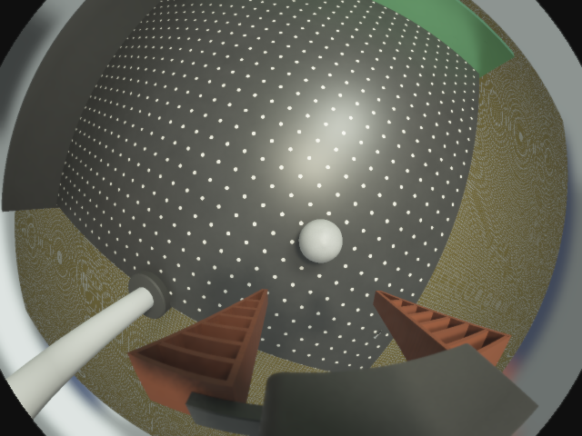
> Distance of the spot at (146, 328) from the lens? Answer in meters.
1.186
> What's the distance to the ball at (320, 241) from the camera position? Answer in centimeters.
23.3
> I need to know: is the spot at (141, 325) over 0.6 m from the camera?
yep
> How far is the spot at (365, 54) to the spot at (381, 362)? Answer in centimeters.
182.4
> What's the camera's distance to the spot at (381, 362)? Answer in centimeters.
121.9
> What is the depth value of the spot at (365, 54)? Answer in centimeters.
26.6
